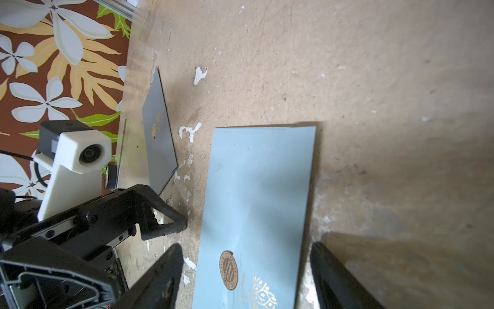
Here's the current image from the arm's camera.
Question: Work out how far left or right the blue envelope at (261, 159) is from the claw. In millimetres, please. No need to be exact.
Answer: Right: 11 mm

Question: How much do I need to move up or down, in my own frame, to center the gripper on the blue envelope at (261, 159), in millimetres? No need to be exact.
Answer: Up: 26 mm

Question: Check whether the end effector's approach axis comes within 35 mm of the round brown seal at (229, 271).
Answer: No

Question: How far away along the pointing direction is the round brown seal at (229, 271) from the gripper fingertips, in millimetres? No need to be exact.
Answer: 26 mm

Question: The blue envelope at (261, 159): still ahead of the fingertips after they advance 40 mm in the direction they face?
Answer: Yes

